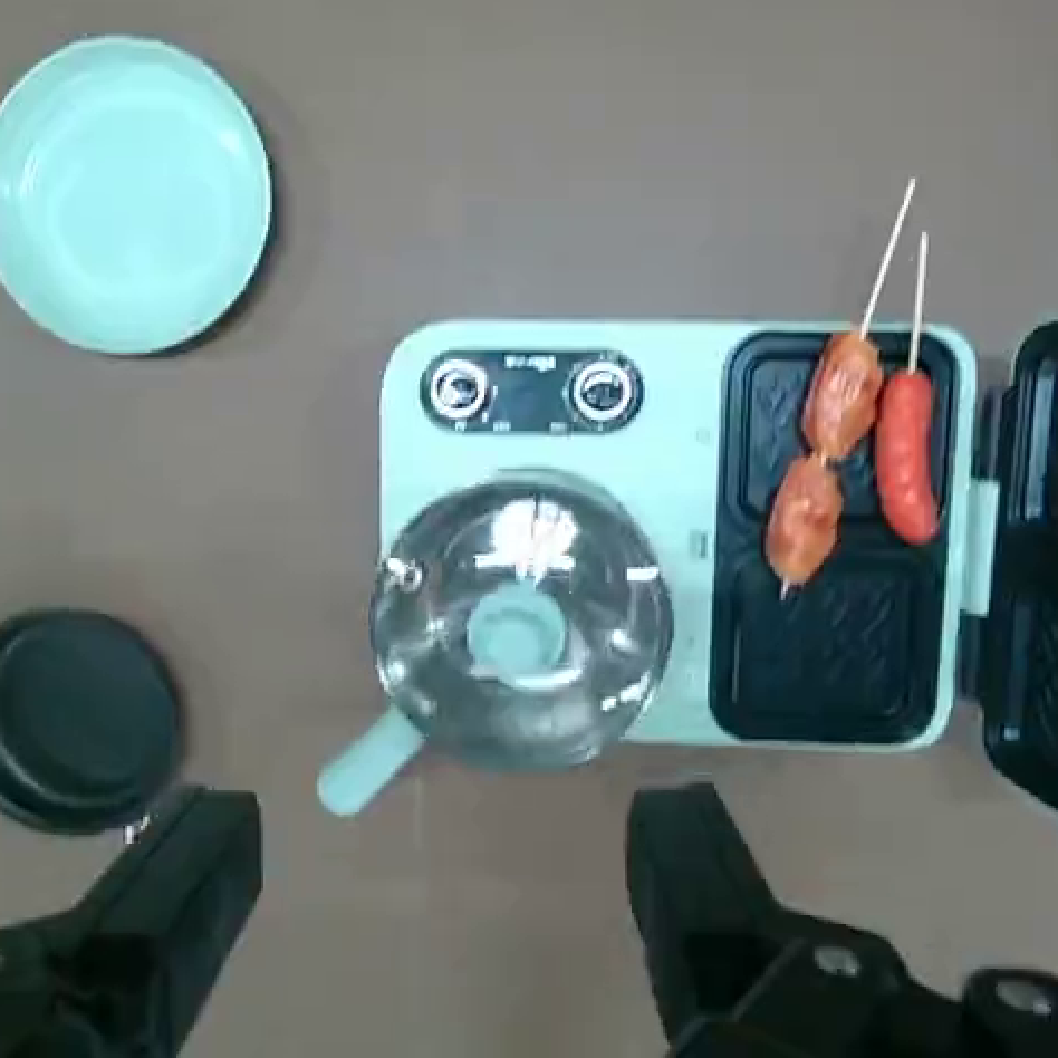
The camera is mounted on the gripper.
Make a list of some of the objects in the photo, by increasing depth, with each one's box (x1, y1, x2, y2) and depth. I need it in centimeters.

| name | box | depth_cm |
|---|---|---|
| pot with glass lid | [319, 471, 672, 815] | 41.7 |
| red sausage on stick | [875, 234, 937, 545] | 48.8 |
| brown meat skewer | [766, 179, 917, 600] | 49.2 |

